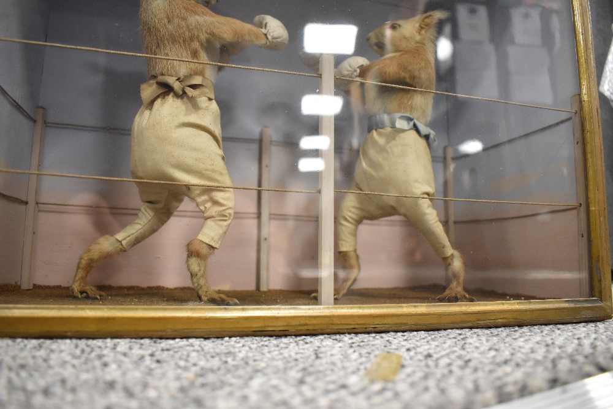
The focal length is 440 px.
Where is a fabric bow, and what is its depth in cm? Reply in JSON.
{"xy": [176, 87], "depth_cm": 27.4}
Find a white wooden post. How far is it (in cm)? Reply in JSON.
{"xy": [327, 190], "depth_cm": 24.9}
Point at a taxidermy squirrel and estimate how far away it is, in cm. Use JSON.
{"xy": [395, 143], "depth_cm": 32.2}
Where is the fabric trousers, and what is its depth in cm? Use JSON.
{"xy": [181, 160], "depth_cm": 26.7}
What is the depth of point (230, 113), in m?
0.343
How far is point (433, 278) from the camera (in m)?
0.333
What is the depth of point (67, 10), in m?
0.316
